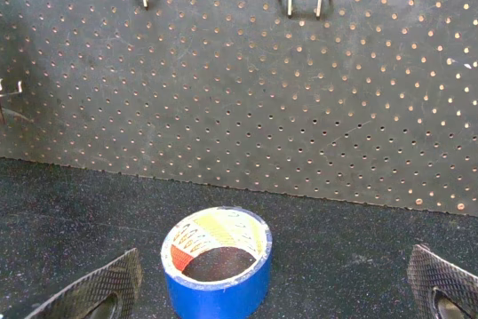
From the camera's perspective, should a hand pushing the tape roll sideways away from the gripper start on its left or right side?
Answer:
right
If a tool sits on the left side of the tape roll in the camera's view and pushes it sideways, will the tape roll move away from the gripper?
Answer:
no
